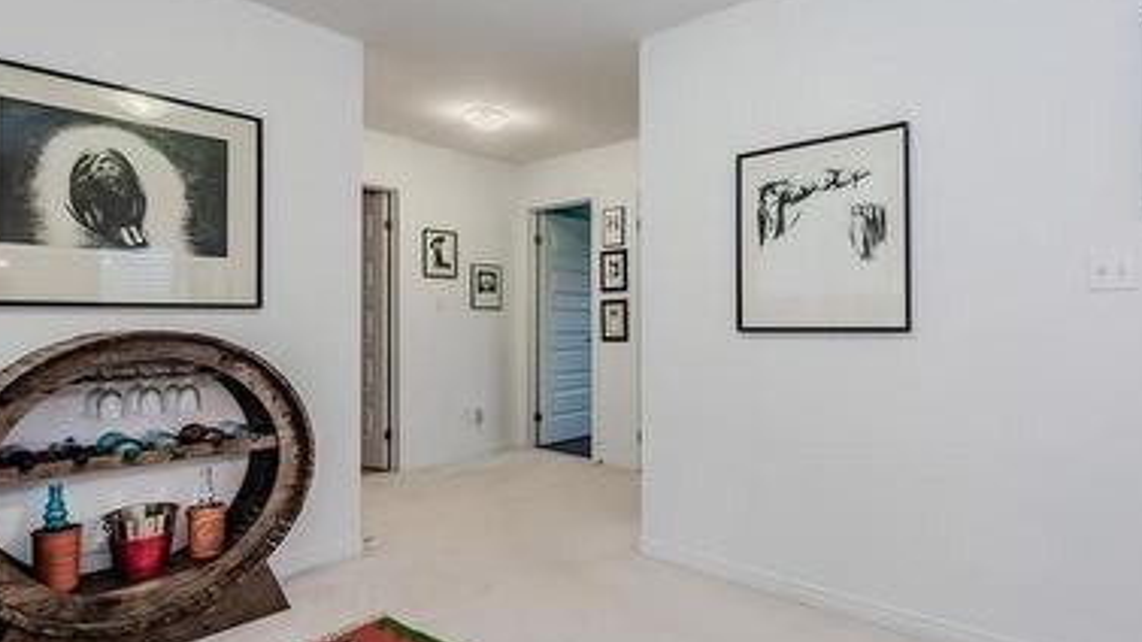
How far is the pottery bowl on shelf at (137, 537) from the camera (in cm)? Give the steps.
Endpoints: (141, 503), (141, 582)
Actual size ≈ 26.9 cm
Size in pixels = 582 − 503 = 79 px
Focal length ≈ 660 px
Distance = focal length × actual size ÷ size in pixels = 660 × 26.9 ÷ 79 = 224.7 cm
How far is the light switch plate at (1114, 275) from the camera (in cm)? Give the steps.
Endpoints: (1087, 272), (1135, 272)
Actual size ≈ 14.0 cm
Size in pixels = 1135 − 1087 = 48 px
Distance = focal length × actual size ÷ size in pixels = 660 × 14.0 ÷ 48 = 192.5 cm
